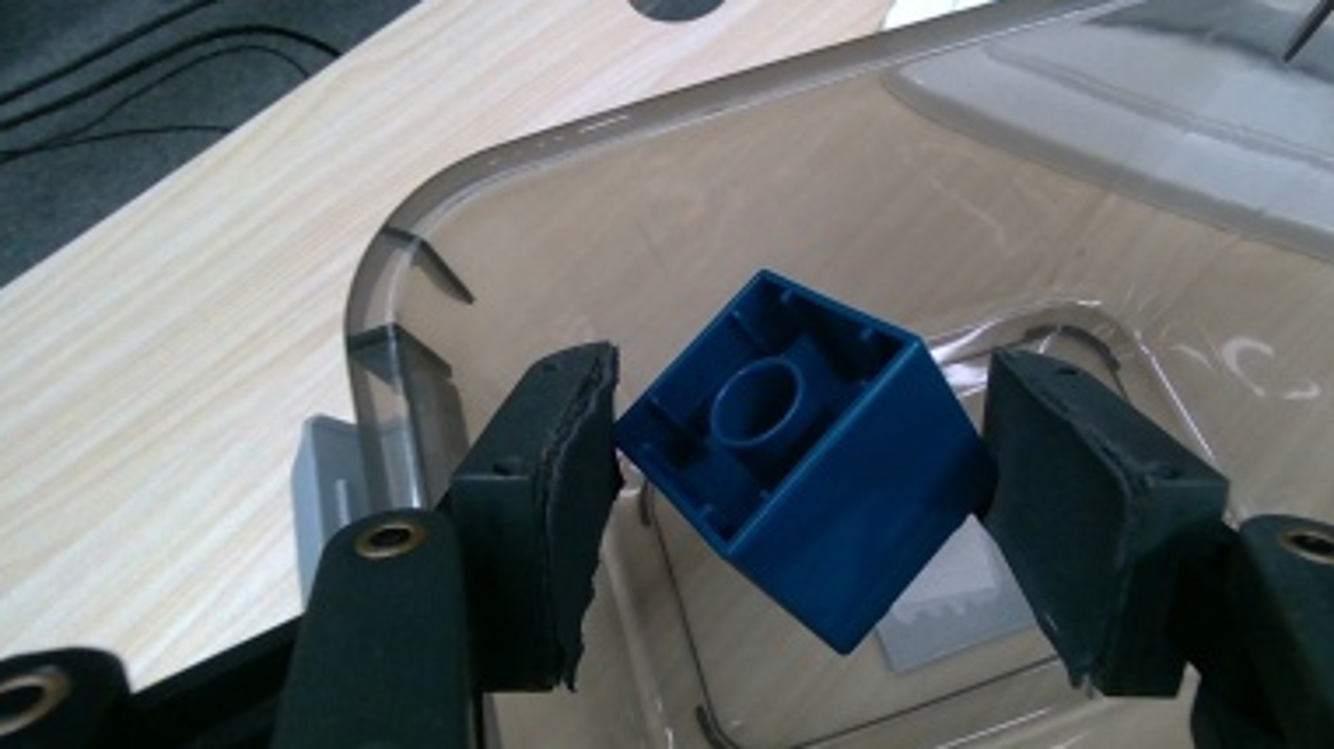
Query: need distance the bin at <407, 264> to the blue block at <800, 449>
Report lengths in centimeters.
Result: 9.4 centimeters.
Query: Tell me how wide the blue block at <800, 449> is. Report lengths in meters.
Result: 0.045 meters.
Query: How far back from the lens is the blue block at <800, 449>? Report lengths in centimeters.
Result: 9.4 centimeters.
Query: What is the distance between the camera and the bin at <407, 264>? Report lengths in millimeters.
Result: 147 millimeters.
